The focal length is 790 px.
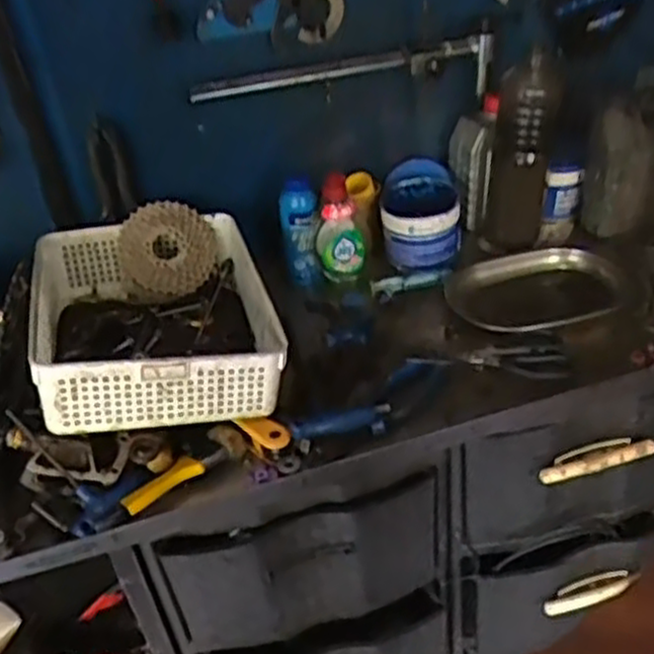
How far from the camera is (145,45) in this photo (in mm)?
881

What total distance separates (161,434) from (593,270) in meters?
0.57

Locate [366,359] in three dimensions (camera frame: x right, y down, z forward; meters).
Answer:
(0.048, 0.039, 0.941)

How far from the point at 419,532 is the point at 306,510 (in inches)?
6.25

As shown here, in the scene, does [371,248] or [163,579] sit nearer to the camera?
[163,579]

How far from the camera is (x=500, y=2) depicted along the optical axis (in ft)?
3.24

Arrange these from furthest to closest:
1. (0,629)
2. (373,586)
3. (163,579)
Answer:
(373,586) > (163,579) > (0,629)

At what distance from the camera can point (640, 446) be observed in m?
0.90

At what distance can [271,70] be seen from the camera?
0.95m

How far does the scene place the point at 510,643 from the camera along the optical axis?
1.01m

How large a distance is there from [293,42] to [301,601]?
652 millimetres

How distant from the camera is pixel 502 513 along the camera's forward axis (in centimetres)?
93.2

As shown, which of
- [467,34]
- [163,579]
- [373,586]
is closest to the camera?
[163,579]

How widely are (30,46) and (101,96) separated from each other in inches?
3.55

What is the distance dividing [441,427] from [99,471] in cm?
34.4

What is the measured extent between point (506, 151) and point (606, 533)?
1.596 ft

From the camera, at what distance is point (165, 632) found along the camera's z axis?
2.839 feet

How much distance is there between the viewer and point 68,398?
72.9cm

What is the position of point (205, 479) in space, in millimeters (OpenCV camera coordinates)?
(-121, 151, 780)

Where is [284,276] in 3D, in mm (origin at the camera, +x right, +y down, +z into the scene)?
(-56, -67, 1050)

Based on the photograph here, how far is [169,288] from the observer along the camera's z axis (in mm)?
973

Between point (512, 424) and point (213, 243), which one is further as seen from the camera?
point (213, 243)
